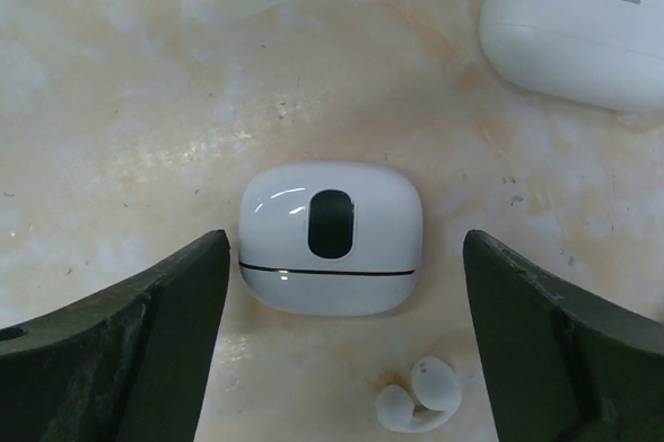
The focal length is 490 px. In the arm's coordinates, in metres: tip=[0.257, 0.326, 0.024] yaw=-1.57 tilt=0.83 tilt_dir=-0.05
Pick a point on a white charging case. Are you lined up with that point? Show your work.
White charging case: pixel (330, 236)
Where the gripper would land, going straight down: (346, 241)
Error right in the image ≈ -0.005 m
Error up in the image ≈ 0.004 m
Image right, in the arm's axes = (cos(yaw), sin(yaw)) = (cos(-1.57), sin(-1.57)) = (0.001, -1.000)
Image up, in the arm's axes = (-sin(yaw), cos(yaw)) = (1.000, 0.001)
Move = error right × image right + error up × image up = -0.005 × (0.001, -1.000) + 0.004 × (1.000, 0.001) = (0.004, 0.005) m
New position = tip + move = (0.257, 0.326) + (0.004, 0.005) = (0.261, 0.331) m
Length of the move = √(0.004² + 0.005²) = 0.006 m
Lined up (within 0.02 m)? 0.006 < 0.02, so yes
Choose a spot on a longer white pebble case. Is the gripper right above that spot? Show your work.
Longer white pebble case: pixel (597, 28)
Where the gripper would land, going straight down: (346, 241)
Error right in the image ≈ 0.067 m
Error up in the image ≈ 0.062 m
Image right, in the arm's axes = (cos(yaw), sin(yaw)) = (cos(-1.57), sin(-1.57)) = (0.001, -1.000)
Image up, in the arm's axes = (-sin(yaw), cos(yaw)) = (1.000, 0.001)
Move = error right × image right + error up × image up = 0.067 × (0.001, -1.000) + 0.062 × (1.000, 0.001) = (0.062, -0.067) m
New position = tip + move = (0.257, 0.326) + (0.062, -0.067) = (0.319, 0.259) m
Length of the move = √(0.062² + (-0.067)²) = 0.091 m
Lined up (within 0.02 m)? 0.091 ≥ 0.02, so no
